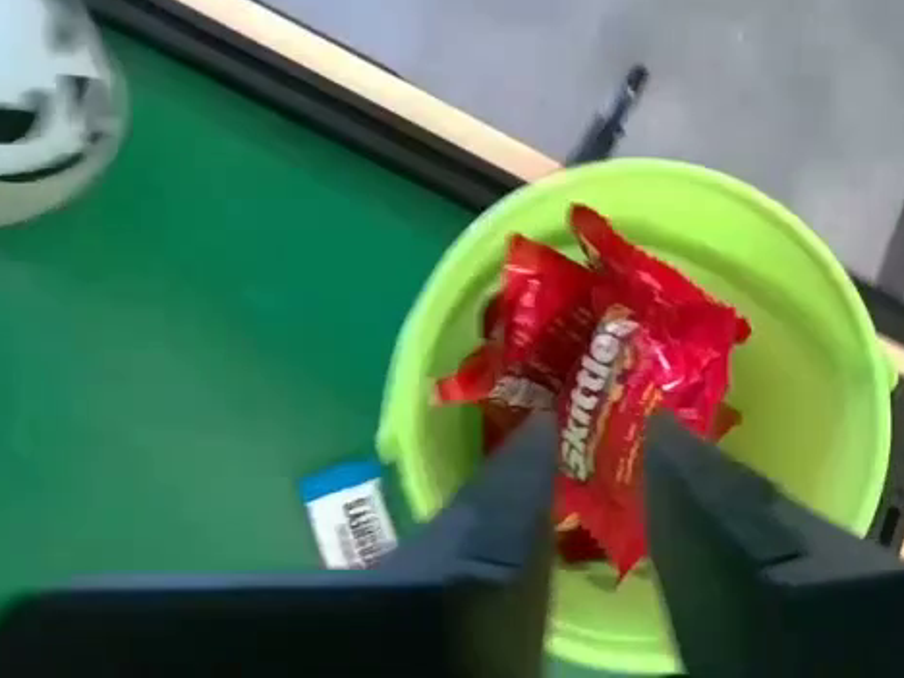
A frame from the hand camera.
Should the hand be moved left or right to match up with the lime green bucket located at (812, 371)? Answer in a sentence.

I'd say right.

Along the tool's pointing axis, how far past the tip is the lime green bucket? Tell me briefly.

About 113 millimetres, forward only.

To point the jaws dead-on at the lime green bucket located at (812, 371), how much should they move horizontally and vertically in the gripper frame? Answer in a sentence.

It's 86 millimetres to the right and 38 millimetres down in the gripper's frame.

